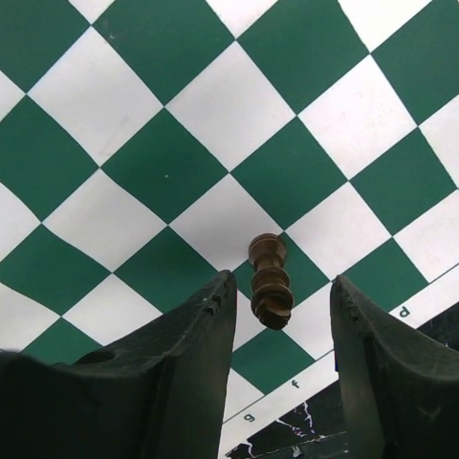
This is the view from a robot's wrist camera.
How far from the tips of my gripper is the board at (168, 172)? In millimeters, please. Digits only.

68

